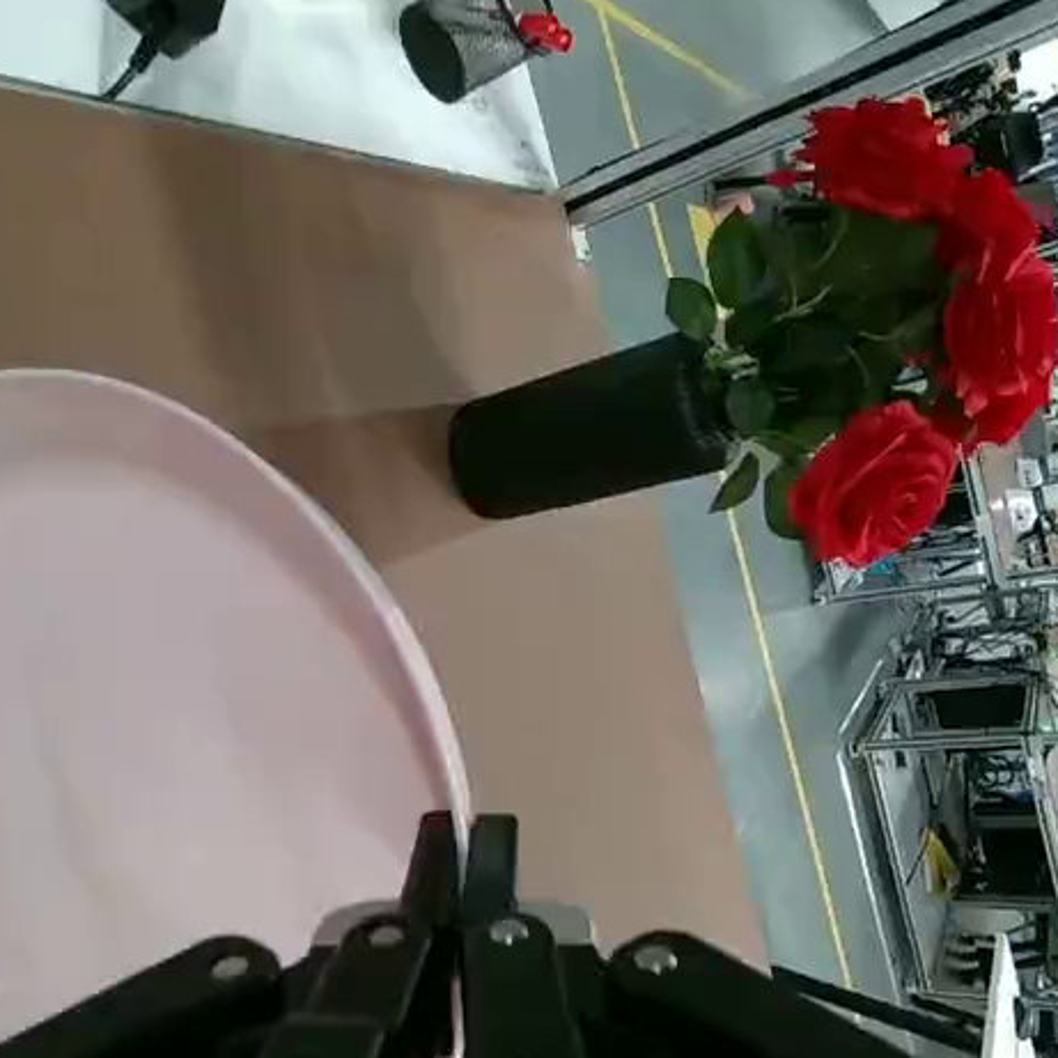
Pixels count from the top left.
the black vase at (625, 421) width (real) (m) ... 0.09
